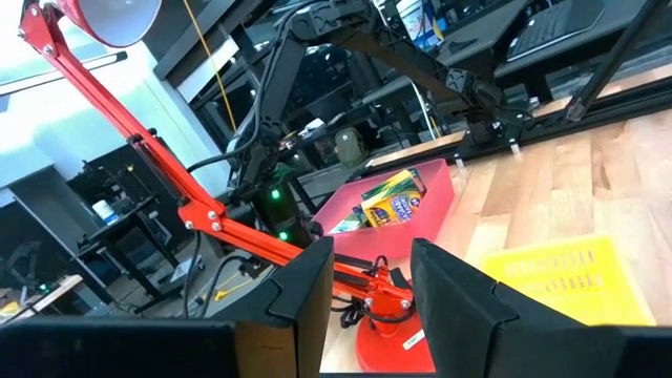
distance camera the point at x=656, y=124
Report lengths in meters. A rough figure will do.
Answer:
The camera is 0.49 m from the point at x=656, y=124.
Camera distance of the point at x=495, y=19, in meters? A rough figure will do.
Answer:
About 1.17 m.
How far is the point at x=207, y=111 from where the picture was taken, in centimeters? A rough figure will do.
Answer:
The camera is 483 cm from the point at x=207, y=111.
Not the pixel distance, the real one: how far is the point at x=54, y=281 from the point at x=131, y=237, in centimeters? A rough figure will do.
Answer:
Best guess: 85 cm.
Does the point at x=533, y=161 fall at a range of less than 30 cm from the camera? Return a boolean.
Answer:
False
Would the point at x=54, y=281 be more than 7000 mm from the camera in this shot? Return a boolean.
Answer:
False
